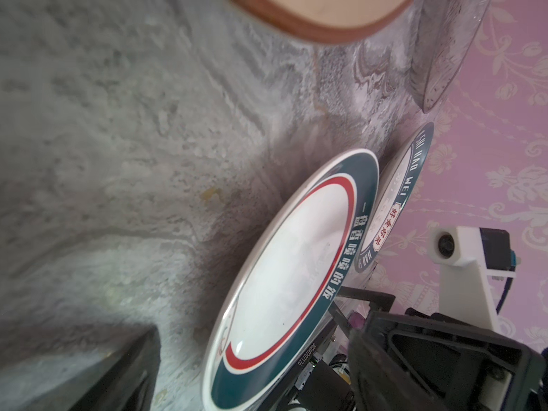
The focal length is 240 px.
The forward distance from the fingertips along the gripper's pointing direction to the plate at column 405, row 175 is 246 millimeters.
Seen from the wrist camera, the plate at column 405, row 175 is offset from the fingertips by 208 millimeters to the right.
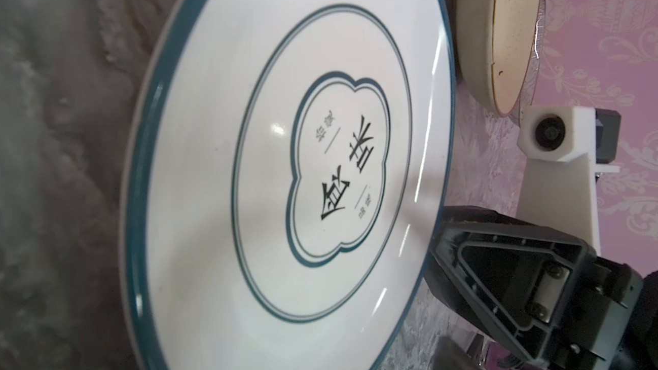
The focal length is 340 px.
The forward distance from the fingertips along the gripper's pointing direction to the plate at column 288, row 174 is 30 millimeters.
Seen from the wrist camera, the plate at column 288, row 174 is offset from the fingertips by 7 millimeters to the left.
